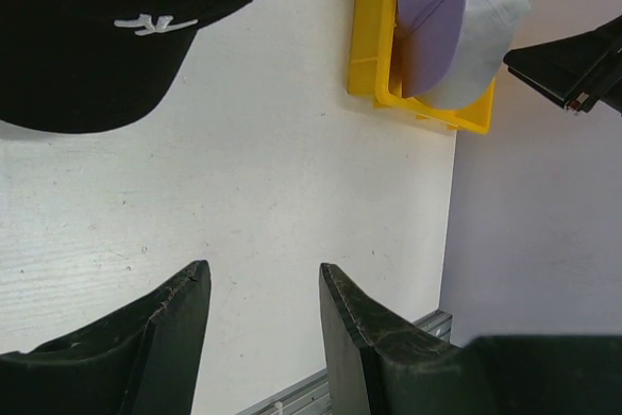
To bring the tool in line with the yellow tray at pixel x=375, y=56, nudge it right.
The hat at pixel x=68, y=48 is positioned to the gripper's left.
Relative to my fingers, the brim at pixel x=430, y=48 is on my right.
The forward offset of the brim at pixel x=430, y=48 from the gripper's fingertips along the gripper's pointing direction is 14.1 inches.
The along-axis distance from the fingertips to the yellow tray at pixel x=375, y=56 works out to 14.8 inches.
